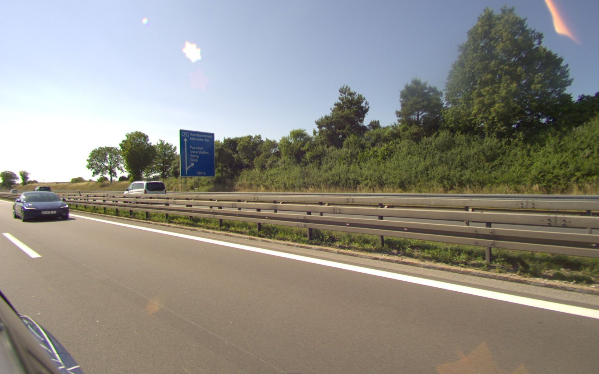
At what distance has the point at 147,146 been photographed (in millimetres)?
58807

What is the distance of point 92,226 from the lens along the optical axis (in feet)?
42.6

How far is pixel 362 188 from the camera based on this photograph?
26.2 m

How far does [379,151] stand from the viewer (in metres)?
28.1

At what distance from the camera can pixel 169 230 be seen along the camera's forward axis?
11.4 metres

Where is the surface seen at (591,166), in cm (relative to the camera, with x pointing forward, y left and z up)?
(1761, -1680, 105)

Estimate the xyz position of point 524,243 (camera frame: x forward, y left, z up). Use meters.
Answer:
(4.73, -3.50, -0.85)

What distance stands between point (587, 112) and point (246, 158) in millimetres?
34587

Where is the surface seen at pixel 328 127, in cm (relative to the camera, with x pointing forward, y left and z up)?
(3346, -359, 607)

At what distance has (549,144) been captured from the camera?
1983 cm

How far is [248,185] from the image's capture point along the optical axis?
36.9m

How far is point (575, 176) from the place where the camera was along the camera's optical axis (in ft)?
58.2

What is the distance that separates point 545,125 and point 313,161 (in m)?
19.5

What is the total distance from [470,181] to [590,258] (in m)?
17.9

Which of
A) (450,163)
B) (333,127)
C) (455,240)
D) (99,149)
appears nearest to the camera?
(455,240)

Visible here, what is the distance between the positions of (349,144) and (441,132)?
28.2 ft

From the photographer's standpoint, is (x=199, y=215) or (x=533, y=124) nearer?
(x=199, y=215)

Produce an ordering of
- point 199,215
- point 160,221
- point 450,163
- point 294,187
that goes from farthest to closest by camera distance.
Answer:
point 294,187
point 450,163
point 160,221
point 199,215

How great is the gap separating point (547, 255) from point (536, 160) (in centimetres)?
1916

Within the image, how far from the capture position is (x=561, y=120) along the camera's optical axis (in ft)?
70.9

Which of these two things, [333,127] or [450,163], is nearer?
[450,163]

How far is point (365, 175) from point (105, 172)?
229 feet

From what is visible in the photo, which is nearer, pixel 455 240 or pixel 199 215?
pixel 455 240
